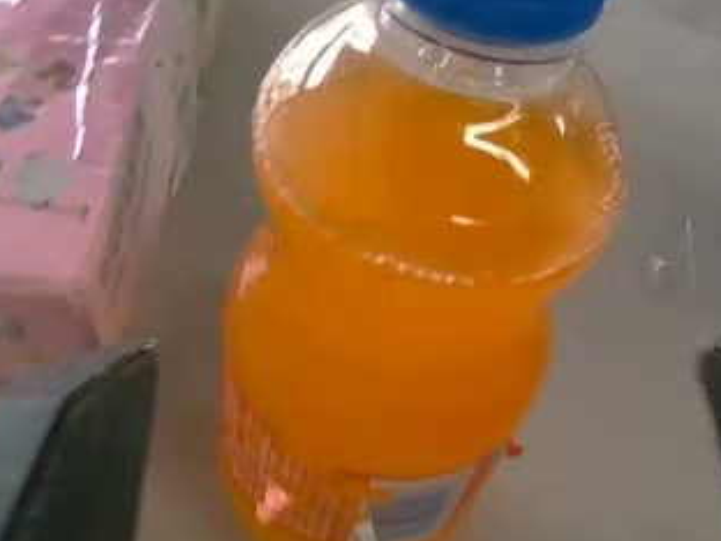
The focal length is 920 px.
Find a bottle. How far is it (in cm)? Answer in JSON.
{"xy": [440, 162], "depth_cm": 11.3}
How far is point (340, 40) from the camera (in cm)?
11.5
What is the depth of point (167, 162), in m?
0.234
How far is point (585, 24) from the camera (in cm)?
10.3
